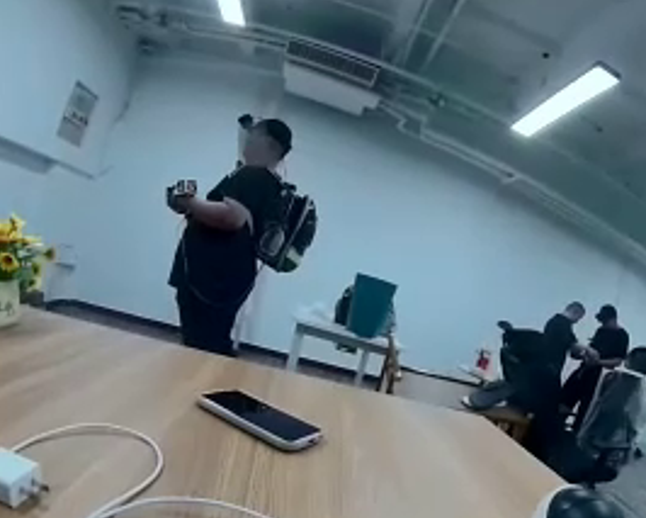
Camera-to-point (635, 387) range? In metres, please. Just the number.

1.58

What depth would a depth sensor at the camera report for point (122, 173)? In metres, please. Just the number.

4.17

Would you say point (477, 346) is behind point (217, 370), depth-wise, from the camera's view?

yep

Is it the case that point (127, 159) is closer to the camera than point (290, 514)?

nope

Report the depth value at point (295, 57). In metres, please. Just the number.

3.61

From point (290, 514), how far is point (217, 370)? In metres, please. Just the number.

0.39

How distant is point (477, 346) from point (635, 387)? In metres, please. Just the number.

2.52

Please give distance of point (127, 159) from point (295, 57). In metres, please. Just the number.

2.06

